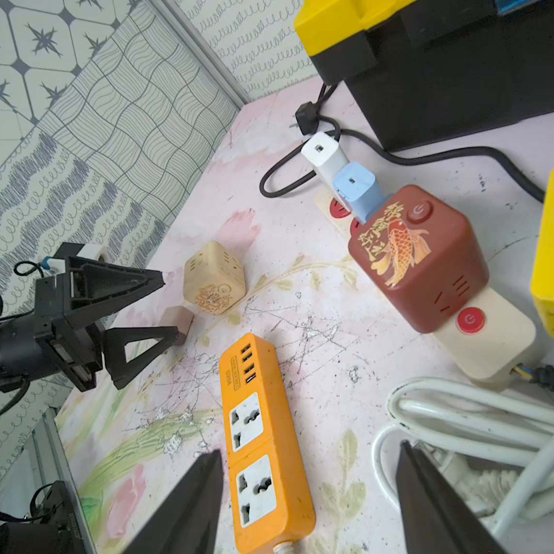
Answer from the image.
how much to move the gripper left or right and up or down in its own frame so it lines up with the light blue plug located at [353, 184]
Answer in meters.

0.036 meters to the right, 0.038 meters up

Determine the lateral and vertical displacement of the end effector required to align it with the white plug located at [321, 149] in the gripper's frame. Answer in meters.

0.011 meters to the right, 0.059 meters up

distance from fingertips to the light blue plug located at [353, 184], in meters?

0.210 meters

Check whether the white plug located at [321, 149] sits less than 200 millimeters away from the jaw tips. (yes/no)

No

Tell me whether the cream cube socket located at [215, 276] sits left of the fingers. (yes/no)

Yes

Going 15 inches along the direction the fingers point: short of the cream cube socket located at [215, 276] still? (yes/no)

No

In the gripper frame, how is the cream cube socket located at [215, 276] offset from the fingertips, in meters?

0.106 meters to the left, 0.071 meters down, 0.272 meters forward

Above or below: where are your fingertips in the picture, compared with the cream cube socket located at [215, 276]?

Below

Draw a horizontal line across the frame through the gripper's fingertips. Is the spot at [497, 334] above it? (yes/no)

Yes

